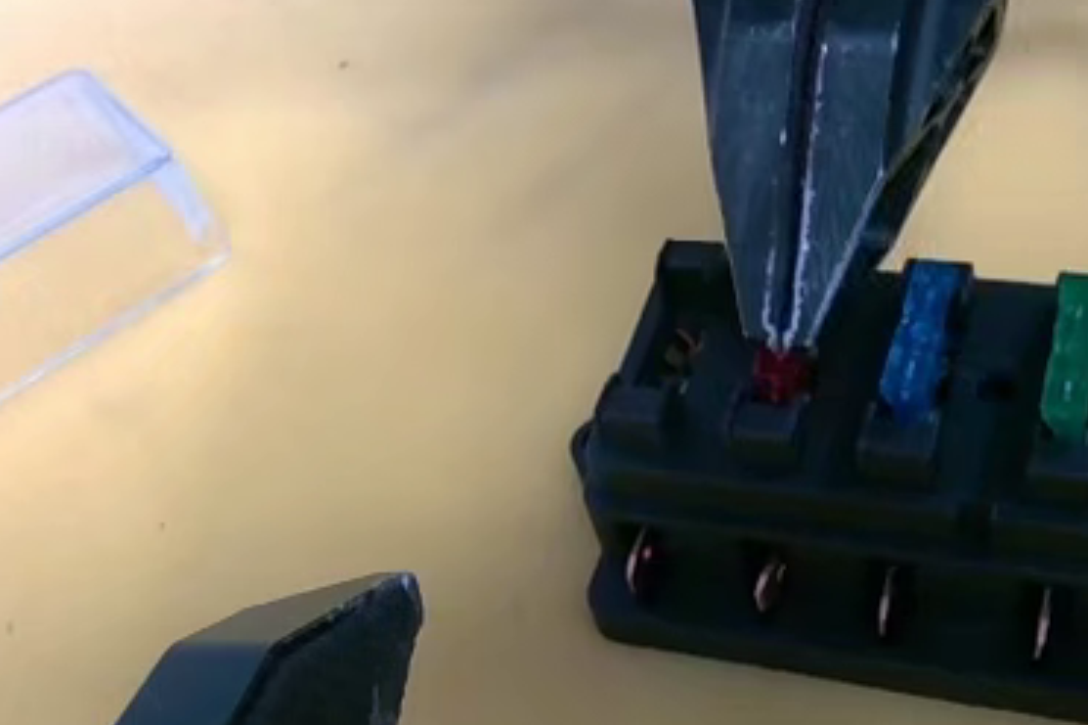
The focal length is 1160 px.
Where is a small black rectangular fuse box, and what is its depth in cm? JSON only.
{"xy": [978, 506], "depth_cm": 12.4}
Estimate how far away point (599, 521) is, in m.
0.14
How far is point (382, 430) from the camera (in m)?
0.17
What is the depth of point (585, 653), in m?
0.15
